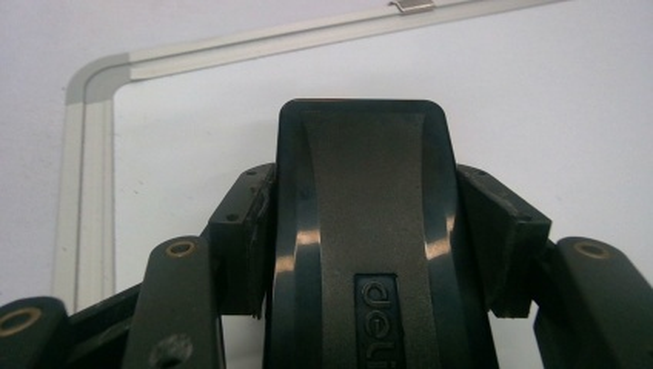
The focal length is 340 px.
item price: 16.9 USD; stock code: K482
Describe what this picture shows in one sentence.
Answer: A dark gripper has its two jaws on either side of a black, rounded-corner object, with a white board in a pale frame behind it.
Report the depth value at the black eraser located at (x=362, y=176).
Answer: 3 inches.
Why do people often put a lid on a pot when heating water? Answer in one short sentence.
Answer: A lid keeps the heat in so the water boils faster.
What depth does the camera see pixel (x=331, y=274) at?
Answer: 3 inches.
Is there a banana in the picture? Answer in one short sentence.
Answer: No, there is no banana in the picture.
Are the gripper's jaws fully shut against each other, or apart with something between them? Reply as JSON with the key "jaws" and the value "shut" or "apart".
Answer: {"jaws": "apart"}
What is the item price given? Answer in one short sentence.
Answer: The item price is 16.9 USD.
